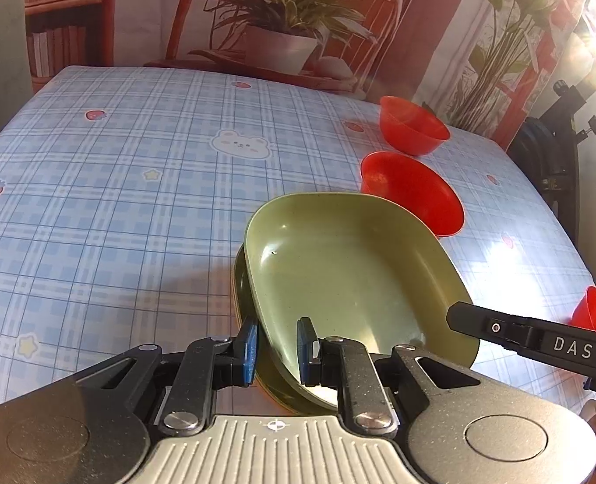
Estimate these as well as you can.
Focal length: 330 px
Please tell me the depth of the tablecloth @ column 108, row 213 as seen from the camera. Reply in plain English.
Answer: 24.1 centimeters.
Looking at this photo, what's the depth of point column 287, row 429? Reply in plain English.
Answer: It's 5.7 centimeters away.
Q: distance between point column 443, row 387 and the tablecloth @ column 108, row 213? Reply in plain English.
Answer: Best guess: 26.5 centimeters.
Depth-wise, point column 299, row 181 or point column 127, row 305: which comes first? Reply in plain English.
Answer: Point column 127, row 305 is in front.
